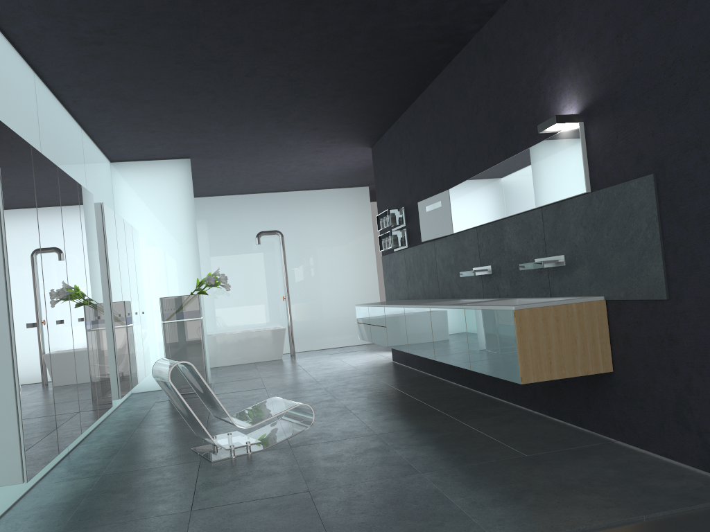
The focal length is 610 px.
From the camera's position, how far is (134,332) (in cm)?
827

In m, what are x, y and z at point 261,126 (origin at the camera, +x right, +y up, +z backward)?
(-1.35, 2.20, -8.82)

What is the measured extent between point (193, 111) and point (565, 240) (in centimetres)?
509

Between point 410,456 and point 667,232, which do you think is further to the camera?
point 410,456

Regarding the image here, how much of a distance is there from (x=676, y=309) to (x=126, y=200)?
8560 millimetres

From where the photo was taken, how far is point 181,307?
30.7 feet

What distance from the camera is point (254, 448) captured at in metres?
5.39

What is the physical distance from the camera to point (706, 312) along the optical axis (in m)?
3.59

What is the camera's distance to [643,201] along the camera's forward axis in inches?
158

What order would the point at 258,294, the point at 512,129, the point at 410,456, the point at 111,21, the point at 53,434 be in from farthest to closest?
1. the point at 258,294
2. the point at 512,129
3. the point at 111,21
4. the point at 410,456
5. the point at 53,434

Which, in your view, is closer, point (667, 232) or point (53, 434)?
point (667, 232)

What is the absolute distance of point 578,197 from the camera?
4.72 metres

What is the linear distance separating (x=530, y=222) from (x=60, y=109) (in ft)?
17.6

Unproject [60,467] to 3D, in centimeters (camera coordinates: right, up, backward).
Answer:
(-262, -167, -547)

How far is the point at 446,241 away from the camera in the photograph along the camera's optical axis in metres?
7.61

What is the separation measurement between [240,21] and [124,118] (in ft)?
10.0

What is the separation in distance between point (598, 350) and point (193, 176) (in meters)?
9.08

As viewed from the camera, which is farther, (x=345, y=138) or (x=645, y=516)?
(x=345, y=138)

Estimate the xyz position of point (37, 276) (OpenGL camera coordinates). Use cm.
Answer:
(-219, 2, -423)

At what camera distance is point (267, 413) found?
5.51 metres

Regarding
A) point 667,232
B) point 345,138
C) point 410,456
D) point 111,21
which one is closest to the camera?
point 667,232

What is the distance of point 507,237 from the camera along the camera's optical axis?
5.97 m

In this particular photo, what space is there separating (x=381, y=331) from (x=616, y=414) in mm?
4066
